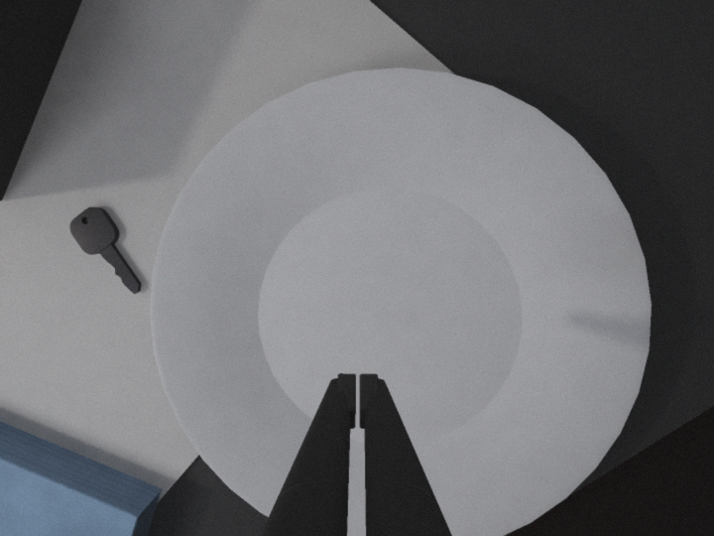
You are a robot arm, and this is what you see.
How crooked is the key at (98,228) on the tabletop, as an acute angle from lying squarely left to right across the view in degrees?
57
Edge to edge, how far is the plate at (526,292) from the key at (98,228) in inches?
1.0
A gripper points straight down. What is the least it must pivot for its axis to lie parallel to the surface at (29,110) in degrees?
0
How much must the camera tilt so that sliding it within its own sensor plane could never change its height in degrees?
9
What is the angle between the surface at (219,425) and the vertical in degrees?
71
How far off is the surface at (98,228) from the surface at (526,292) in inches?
8.8
